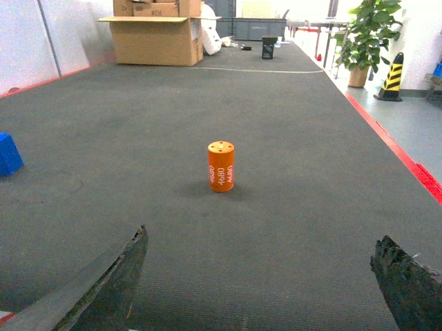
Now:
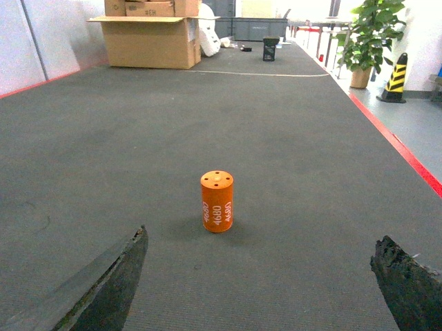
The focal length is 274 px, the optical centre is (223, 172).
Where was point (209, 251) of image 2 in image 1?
[215, 204]
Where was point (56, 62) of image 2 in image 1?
[68, 59]
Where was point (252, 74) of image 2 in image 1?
[251, 70]
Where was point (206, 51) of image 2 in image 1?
[207, 49]
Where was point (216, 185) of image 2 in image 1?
[220, 150]
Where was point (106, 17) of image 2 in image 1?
[115, 17]
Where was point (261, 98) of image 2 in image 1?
[259, 92]
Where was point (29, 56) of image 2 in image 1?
[45, 53]
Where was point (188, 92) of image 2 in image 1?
[193, 86]
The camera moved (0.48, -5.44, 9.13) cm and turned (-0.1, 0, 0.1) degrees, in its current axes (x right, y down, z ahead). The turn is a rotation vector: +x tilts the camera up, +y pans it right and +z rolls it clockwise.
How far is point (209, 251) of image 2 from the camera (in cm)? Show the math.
In image 1: (215, 204)
Lens distortion: small
With the camera's turn undone = (215, 204) rotated by (0.1, 0, -0.1) degrees = (215, 204)
Disparity in y = 204 - 251 = -47 px
Pixels from centre = 204 - 172 = 32 px
Depth = (focal length * move down - pixels from centre * move ahead) / disparity = (274 * (-5.44) - 32 * 9.13) / (-47) = (-1490.56 - 292.16) / (-47) = -1782.72 / (-47) = 37.9 cm
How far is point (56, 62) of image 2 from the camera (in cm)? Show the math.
In image 1: (68, 59)
Lens distortion: small
With the camera's turn undone = (68, 59) rotated by (0.1, 0, -0.1) degrees = (68, 59)
Disparity in x = 68 - 56 = 12 px
Pixels from centre = 68 - 223 = -155 px
Depth = (focal length * move right - pixels from centre * move ahead) / disparity = (274 * 0.48 - (-155) * 9.13) / 12 = (131.52 - (-1415.15)) / 12 = 1546.67 / 12 = 128.9 cm
